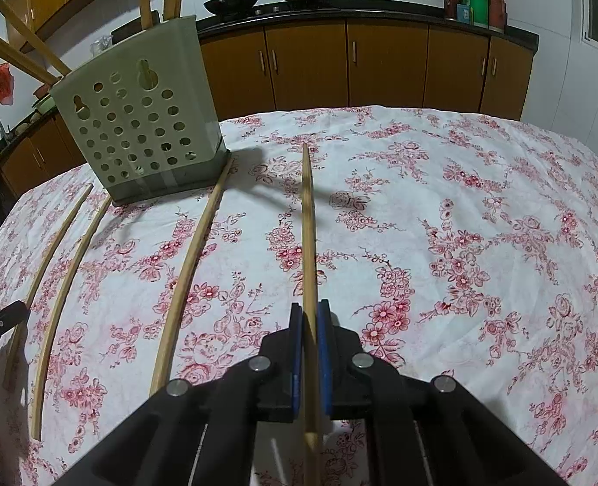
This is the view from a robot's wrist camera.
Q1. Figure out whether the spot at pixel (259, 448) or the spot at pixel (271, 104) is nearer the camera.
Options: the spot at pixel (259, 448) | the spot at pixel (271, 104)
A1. the spot at pixel (259, 448)

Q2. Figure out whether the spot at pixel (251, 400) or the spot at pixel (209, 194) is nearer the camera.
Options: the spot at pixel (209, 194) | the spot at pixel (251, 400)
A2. the spot at pixel (251, 400)

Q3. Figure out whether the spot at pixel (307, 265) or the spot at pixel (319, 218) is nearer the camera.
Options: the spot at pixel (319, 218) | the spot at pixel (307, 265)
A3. the spot at pixel (307, 265)

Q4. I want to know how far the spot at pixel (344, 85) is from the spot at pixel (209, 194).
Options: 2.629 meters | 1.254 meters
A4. 1.254 meters

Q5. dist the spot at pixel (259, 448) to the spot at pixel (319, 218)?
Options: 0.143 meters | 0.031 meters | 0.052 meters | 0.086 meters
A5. 0.143 meters

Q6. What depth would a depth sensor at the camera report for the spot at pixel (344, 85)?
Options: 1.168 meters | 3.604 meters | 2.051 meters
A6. 1.168 meters

